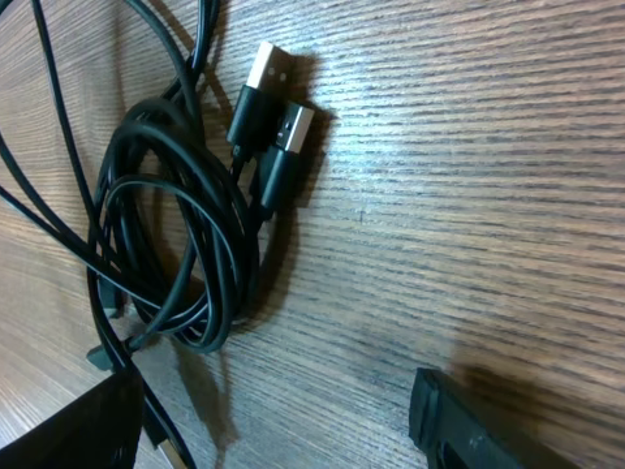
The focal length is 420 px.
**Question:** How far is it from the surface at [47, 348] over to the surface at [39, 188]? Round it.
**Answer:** 10 centimetres.

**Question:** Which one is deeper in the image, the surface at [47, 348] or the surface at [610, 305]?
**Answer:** The surface at [47, 348].

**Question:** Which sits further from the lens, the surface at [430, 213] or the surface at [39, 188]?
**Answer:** The surface at [39, 188].

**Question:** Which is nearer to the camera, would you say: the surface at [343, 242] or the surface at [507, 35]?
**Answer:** The surface at [507, 35].

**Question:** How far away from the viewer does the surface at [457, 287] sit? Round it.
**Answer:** 10 centimetres.

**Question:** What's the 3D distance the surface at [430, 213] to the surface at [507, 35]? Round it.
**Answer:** 4 centimetres.

